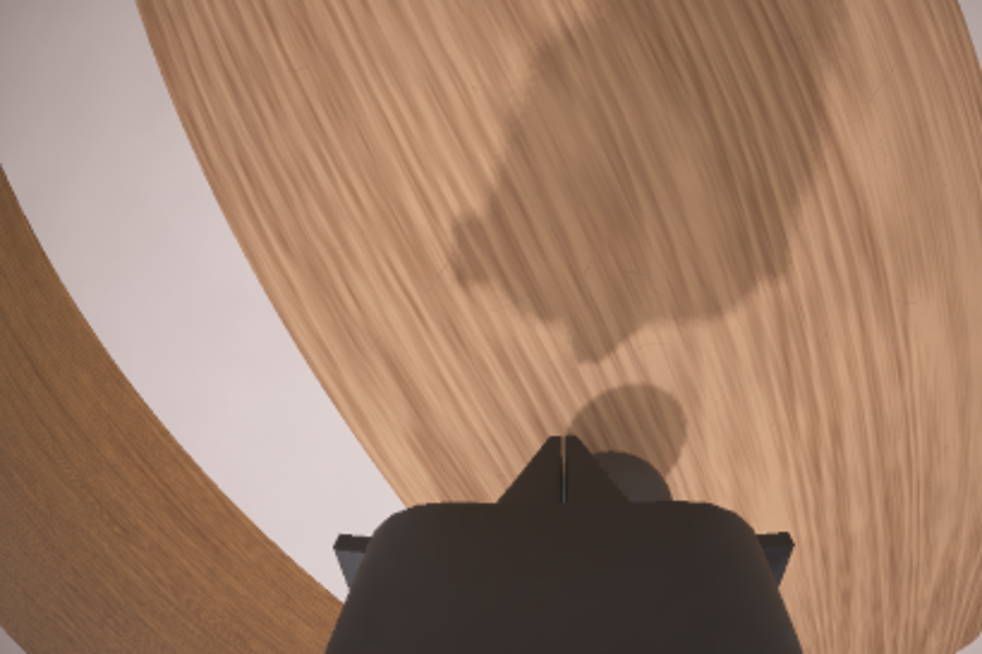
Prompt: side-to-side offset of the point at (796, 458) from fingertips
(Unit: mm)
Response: From here, 108 mm right.

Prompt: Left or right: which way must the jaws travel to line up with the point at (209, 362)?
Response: I'd say left.

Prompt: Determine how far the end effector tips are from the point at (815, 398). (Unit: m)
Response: Looks like 0.117 m.

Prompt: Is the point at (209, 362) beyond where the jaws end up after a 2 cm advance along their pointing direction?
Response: yes

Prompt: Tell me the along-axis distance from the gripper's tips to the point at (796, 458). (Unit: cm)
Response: Close to 4.0 cm.

